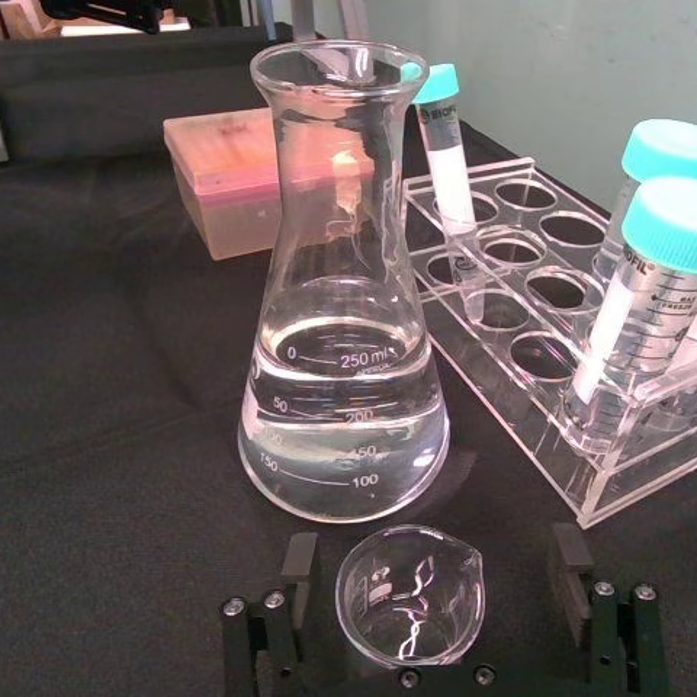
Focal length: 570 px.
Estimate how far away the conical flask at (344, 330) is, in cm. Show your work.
Physical size ≈ 15.7 cm
Endpoints: (344, 39), (344, 523)
Size in the image = 523 - 39 = 484 px
Distance = focal length * physical size / size in the image = 570 * 15.7 / 484 = 18.5 cm
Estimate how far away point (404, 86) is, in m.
0.132
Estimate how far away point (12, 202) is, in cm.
36.5
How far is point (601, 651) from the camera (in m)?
0.118
